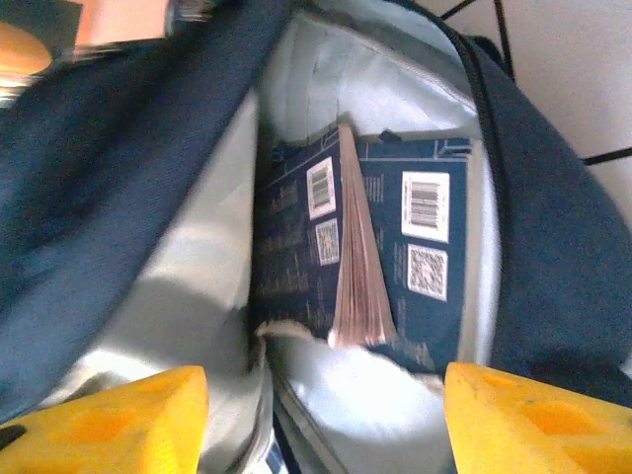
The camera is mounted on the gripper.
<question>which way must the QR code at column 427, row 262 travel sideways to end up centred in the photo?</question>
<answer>left</answer>
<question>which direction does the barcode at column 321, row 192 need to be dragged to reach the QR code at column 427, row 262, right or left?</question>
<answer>right</answer>
